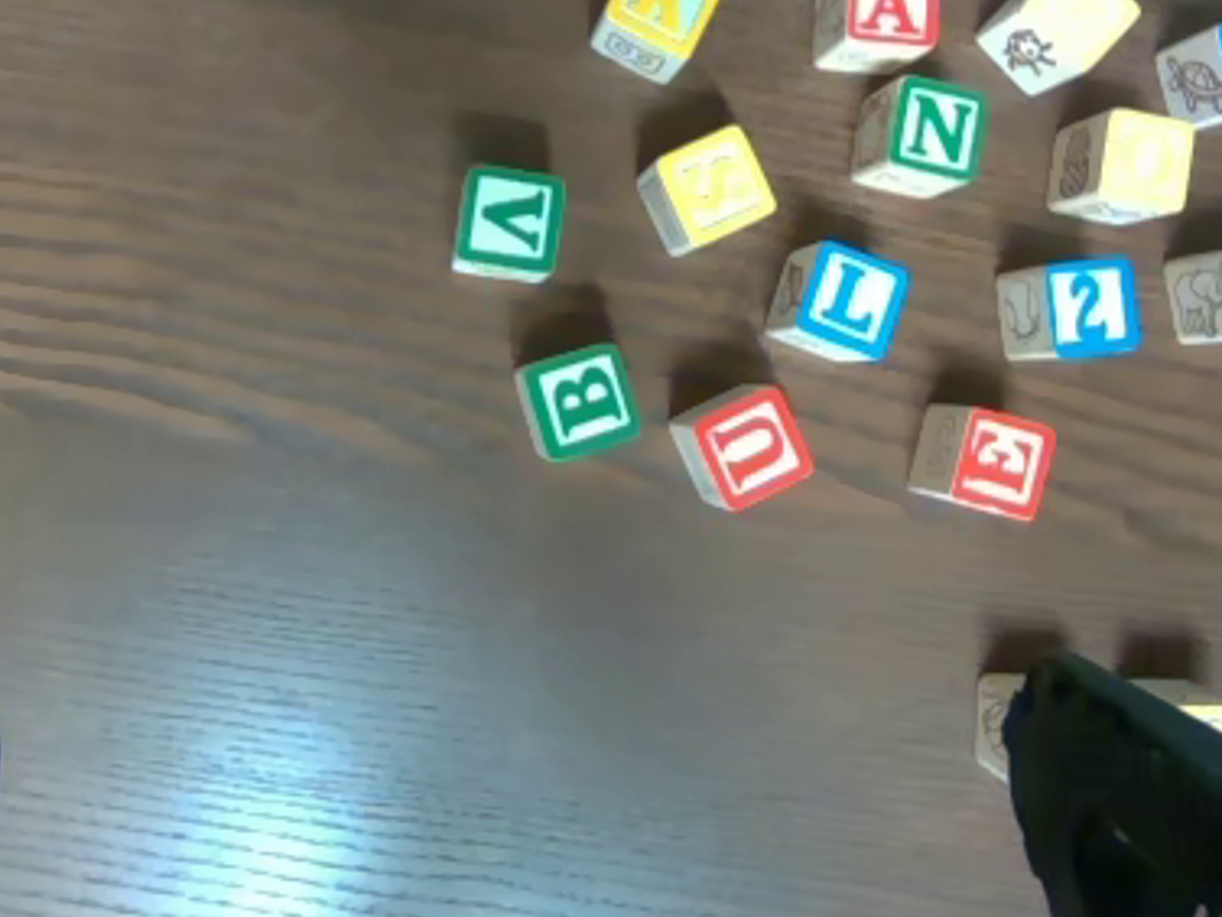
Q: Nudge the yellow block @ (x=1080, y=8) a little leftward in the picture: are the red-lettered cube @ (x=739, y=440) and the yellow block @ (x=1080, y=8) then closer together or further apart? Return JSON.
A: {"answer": "closer together"}
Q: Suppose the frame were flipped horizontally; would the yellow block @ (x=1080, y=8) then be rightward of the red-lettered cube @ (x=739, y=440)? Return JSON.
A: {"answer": "no"}
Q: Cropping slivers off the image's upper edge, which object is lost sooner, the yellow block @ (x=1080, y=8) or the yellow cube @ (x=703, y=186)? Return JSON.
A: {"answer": "the yellow block"}
